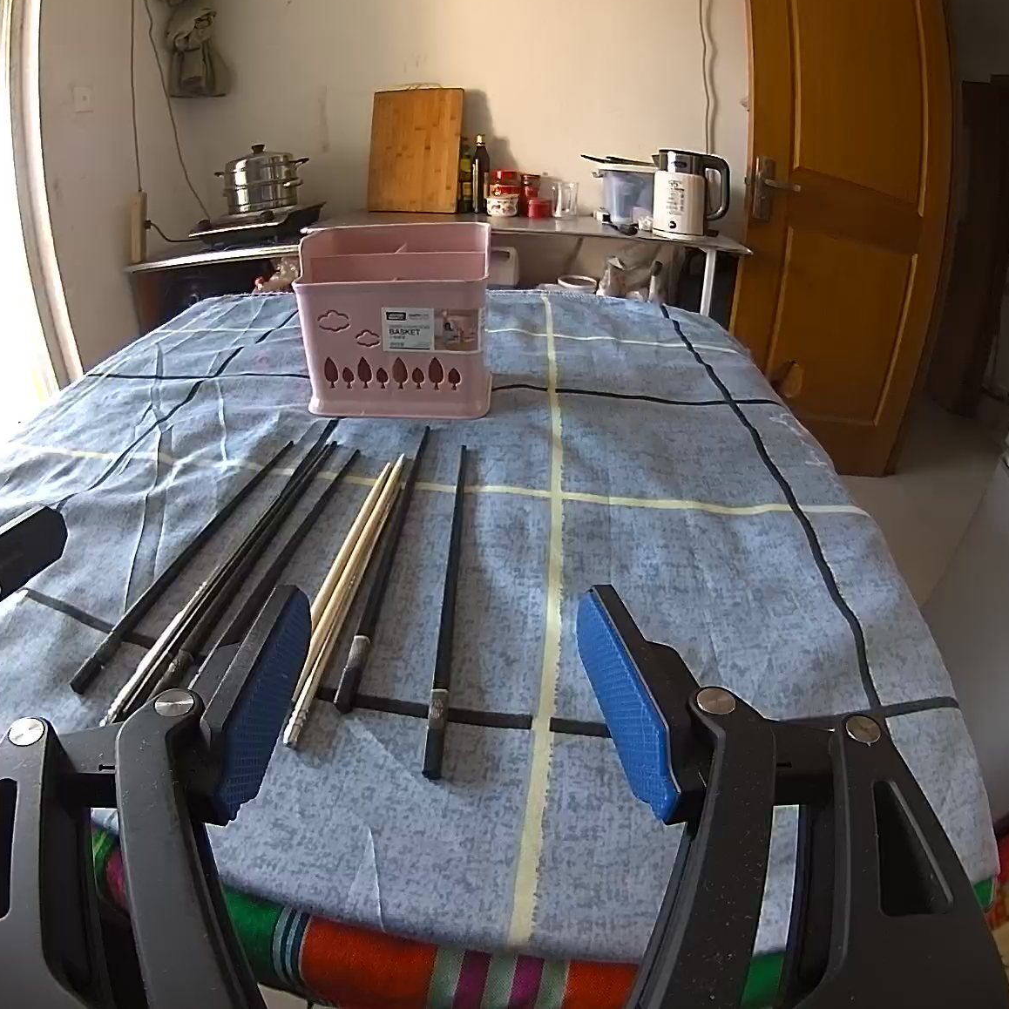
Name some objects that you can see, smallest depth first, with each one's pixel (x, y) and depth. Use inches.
black chopstick: [438, 700], 7.9 in
black chopstick: [83, 678], 8.0 in
light wooden chopstick: [326, 631], 9.4 in
black chopstick: [379, 567], 10.8 in
pink plastic basket: [392, 317], 15.1 in
white electric kettle: [691, 189], 43.9 in
clear plastic container: [628, 190], 53.2 in
dark glass bottle: [480, 168], 61.0 in
wooden cutting board: [414, 159], 61.2 in

